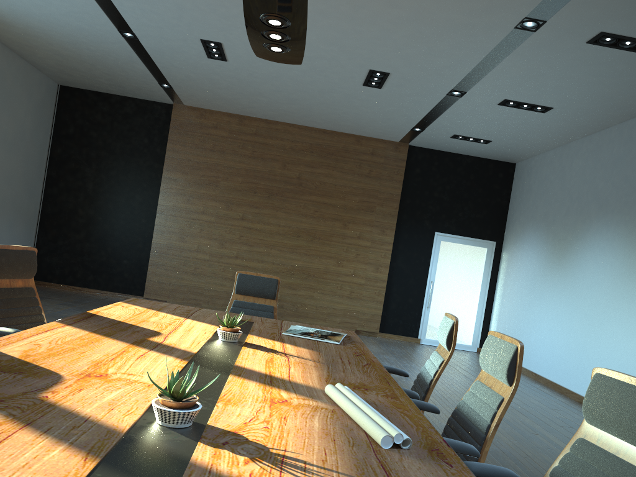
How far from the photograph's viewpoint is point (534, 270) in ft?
29.8

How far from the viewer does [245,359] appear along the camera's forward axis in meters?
2.70

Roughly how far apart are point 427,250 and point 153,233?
517 cm

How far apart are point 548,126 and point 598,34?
10.1ft

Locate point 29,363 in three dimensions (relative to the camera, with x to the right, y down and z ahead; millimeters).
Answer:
(-1057, 365, 2016)

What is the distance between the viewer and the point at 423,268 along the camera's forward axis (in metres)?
10.5

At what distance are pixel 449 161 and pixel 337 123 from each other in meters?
2.36

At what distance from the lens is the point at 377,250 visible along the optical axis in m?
10.4

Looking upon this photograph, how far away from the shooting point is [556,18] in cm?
478

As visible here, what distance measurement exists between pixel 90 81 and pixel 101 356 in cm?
855

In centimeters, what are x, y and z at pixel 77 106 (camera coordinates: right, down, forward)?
(-442, -289, 1010)

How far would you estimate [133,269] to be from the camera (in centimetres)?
1022

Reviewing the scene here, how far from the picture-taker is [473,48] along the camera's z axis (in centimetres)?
566

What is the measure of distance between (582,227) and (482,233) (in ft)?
9.31

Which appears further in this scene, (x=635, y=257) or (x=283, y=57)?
(x=635, y=257)

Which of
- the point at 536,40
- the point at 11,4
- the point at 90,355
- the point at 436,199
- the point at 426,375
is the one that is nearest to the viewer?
the point at 90,355

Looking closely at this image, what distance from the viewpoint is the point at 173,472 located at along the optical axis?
4.27ft

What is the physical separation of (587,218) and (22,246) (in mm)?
7070

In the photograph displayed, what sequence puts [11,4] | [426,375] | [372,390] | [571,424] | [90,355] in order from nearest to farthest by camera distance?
[90,355] → [372,390] → [426,375] → [571,424] → [11,4]

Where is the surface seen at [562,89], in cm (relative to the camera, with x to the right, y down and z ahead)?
(285, -203, 641)

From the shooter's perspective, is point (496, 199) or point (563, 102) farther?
point (496, 199)

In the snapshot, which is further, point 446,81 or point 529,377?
point 529,377

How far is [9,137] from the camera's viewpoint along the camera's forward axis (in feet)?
28.5
